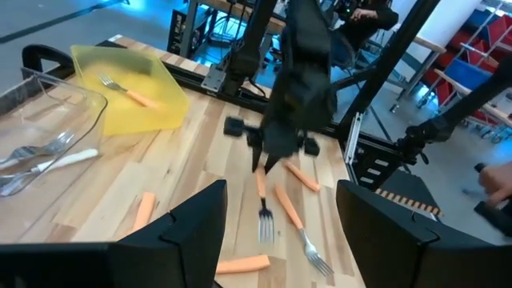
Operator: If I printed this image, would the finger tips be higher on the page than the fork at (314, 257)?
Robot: Yes.
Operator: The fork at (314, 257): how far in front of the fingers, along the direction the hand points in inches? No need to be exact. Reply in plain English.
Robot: Around 10 in to go.
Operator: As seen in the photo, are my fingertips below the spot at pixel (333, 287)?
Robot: No.
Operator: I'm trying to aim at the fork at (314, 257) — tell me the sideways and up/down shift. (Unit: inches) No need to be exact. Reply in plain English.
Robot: Shift 3 in to the right and 11 in down.
